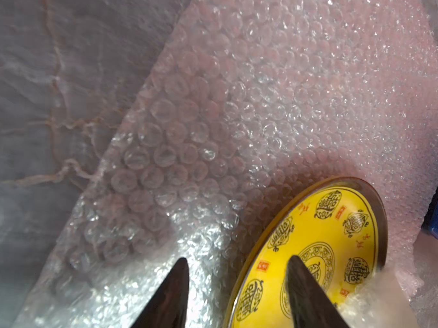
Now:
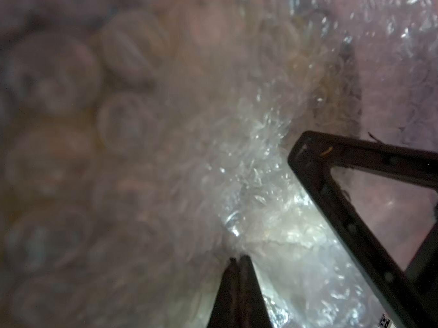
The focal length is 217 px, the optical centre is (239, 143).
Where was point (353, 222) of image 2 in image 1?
moved
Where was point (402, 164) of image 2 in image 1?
moved
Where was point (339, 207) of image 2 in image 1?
moved
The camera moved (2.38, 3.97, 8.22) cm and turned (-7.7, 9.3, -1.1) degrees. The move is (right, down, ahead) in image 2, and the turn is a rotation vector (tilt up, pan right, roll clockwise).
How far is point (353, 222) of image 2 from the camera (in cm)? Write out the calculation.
In image 1: it moved, so can't triangulate
Estimated depth: about 7.8 cm
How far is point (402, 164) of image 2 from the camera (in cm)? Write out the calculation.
In image 1: it moved, so can't triangulate
Estimated depth: about 7.8 cm
